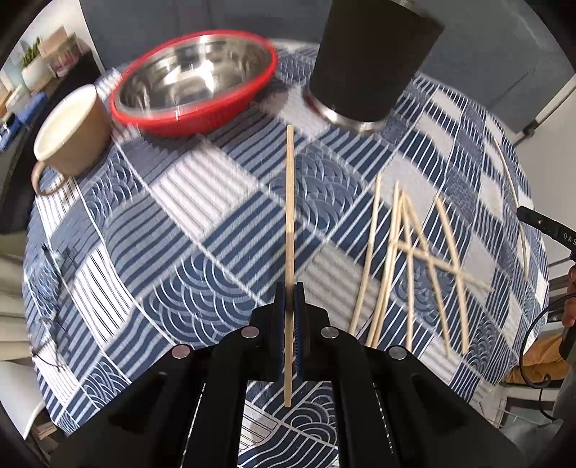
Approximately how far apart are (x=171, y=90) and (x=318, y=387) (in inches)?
13.87

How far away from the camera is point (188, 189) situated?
0.631ft

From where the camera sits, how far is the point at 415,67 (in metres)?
0.151

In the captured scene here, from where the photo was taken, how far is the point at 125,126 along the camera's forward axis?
20.2cm

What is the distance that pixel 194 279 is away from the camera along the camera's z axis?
171mm

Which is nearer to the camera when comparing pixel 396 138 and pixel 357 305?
pixel 357 305

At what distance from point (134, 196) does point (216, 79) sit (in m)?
0.174

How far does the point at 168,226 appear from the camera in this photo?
17.9 cm

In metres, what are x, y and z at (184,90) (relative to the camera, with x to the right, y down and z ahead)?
(-0.127, -0.178, 0.210)

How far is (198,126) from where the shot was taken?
189 mm

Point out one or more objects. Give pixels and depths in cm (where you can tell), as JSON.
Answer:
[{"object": "tan mug", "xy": [67, 130]}, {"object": "tall black cup", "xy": [370, 61], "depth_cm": 15.4}, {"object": "wooden chopstick", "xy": [289, 222]}]

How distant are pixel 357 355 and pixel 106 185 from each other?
0.267m

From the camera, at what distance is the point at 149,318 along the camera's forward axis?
15.4 centimetres

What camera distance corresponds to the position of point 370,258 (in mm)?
198

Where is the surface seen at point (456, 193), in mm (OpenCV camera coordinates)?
(243, -59, 247)

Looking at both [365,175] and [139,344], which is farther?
[365,175]

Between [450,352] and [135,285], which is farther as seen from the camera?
[450,352]

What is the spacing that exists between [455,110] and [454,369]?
1.641 feet
